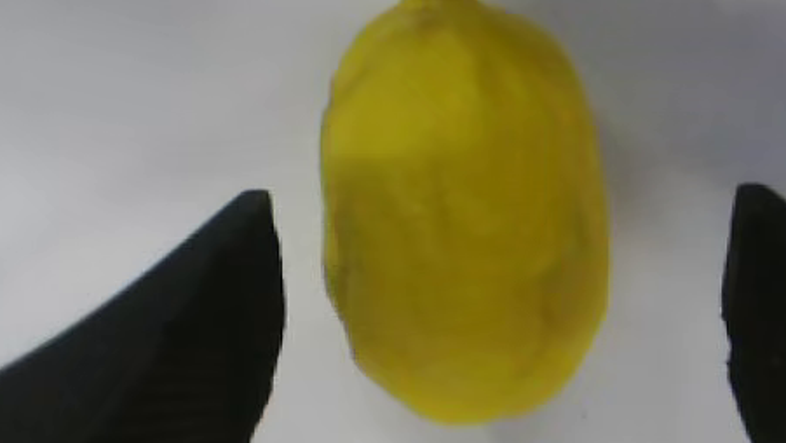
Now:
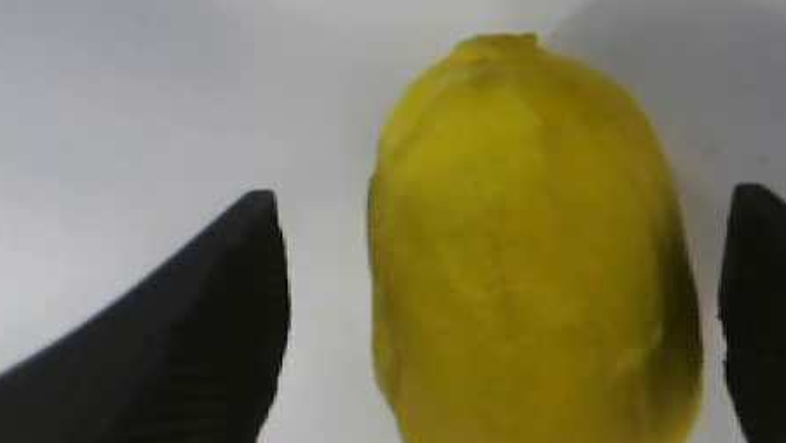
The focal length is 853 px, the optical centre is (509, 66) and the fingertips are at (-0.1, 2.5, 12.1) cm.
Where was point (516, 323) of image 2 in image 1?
[451, 234]
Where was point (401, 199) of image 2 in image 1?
[351, 130]
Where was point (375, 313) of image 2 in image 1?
[326, 226]
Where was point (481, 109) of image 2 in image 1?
[426, 52]
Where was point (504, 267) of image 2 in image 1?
[442, 186]
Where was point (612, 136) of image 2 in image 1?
[543, 78]
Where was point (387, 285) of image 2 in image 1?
[338, 204]
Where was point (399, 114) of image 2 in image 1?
[351, 54]
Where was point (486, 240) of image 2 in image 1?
[429, 164]
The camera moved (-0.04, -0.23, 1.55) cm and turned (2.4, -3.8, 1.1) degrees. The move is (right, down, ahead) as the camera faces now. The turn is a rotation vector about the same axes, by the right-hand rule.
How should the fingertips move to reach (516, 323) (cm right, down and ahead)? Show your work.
In image 1: (451, 234)
Lens distortion: small
With the camera's turn undone = (451, 234) rotated by (-2.4, 3.8, -1.1) degrees = (511, 272)
Disparity in y = 272 - 323 = -51 px
Pixels from centre = 272 - 66 = 206 px
Depth = (focal length × move down - pixels from centre × move ahead) / disparity = (853 × (-0.23) - 206 × 1.55) / (-51) = (-196.19 - 319.3) / (-51) = -515.49 / (-51) = 10.1 cm
Right of the camera = (x - centre x) × depth / focal length = (516 - 509) × 10.1 / 853 = 0.1 cm
Down from the camera = (y - centre y) × depth / focal length = (323 - 66) × 10.1 / 853 = 3.0 cm
Offset = (right, down, depth) - fingertips = (0.1, 3.0, 10.1) - (-0.1, 2.5, 12.1) = (0.2, 0.5, -2.0) cm
Between the fingers? yes
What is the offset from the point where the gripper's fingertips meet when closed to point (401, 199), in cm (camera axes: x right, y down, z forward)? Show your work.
In image 1: (351, 130)
Lens distortion: small
With the camera's turn undone = (351, 130) rotated by (-2.4, 3.8, -1.1) degrees = (410, 168)
Disparity in y = 168 - 199 = -31 px
Pixels from centre = 168 - 66 = 102 px
Depth = (focal length × move down - pixels from centre × move ahead) / disparity = (853 × (-0.23) - 102 × 1.55) / (-31) = (-196.19 - 158.1) / (-31) = -354.29 / (-31) = 11.4 cm
Right of the camera = (x - centre x) × depth / focal length = (401 - 509) × 11.4 / 853 = -1.4 cm
Down from the camera = (y - centre y) × depth / focal length = (199 - 66) × 11.4 / 853 = 1.8 cm
Offset = (right, down, depth) - fingertips = (-1.4, 1.8, 11.4) - (-0.1, 2.5, 12.1) = (-1.3, -0.7, -0.7) cm
Between the fingers? yes
